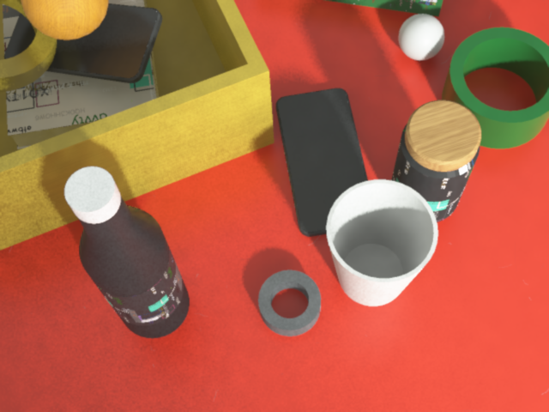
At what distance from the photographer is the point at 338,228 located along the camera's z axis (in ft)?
2.129

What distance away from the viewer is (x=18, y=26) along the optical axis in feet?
2.514

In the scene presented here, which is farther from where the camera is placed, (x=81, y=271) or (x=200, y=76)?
(x=200, y=76)

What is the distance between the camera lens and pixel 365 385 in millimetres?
664

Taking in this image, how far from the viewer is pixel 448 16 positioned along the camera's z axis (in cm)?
80.8

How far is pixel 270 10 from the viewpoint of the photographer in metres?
0.818

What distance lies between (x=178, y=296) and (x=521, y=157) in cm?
33.5

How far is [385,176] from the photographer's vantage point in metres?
0.740

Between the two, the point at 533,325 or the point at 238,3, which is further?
the point at 238,3

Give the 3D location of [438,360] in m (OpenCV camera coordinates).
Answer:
(0.134, 0.126, 0.671)

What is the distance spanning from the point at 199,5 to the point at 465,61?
0.256 metres

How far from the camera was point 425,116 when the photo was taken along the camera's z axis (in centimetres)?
63.0

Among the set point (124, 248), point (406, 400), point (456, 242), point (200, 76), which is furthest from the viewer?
point (200, 76)

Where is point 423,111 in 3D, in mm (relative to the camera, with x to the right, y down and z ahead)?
(115, -73, 632)

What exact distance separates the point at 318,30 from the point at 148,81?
0.178 metres

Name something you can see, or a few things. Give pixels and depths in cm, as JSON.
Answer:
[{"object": "jar", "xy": [438, 154], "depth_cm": 61.7}]

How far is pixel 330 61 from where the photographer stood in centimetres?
79.1

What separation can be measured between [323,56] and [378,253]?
0.690ft
